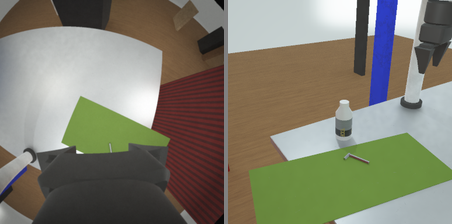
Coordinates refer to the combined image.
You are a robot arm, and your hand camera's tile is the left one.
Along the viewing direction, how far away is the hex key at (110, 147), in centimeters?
42.7
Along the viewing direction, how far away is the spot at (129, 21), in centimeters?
120.8
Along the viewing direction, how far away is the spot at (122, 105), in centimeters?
43.5
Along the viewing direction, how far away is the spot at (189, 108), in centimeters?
56.1
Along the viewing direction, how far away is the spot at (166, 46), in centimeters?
131.9
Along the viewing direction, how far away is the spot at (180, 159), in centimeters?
51.5
